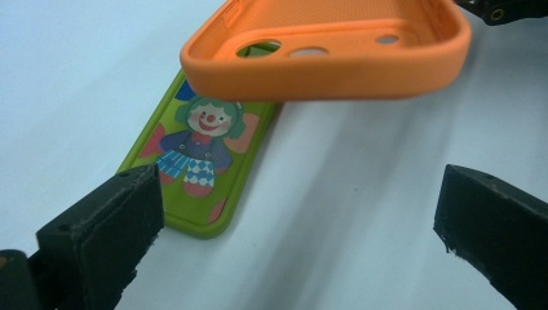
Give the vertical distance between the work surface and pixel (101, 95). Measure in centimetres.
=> Roughly 0.0 cm
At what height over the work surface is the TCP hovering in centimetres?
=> Roughly 6.8 cm
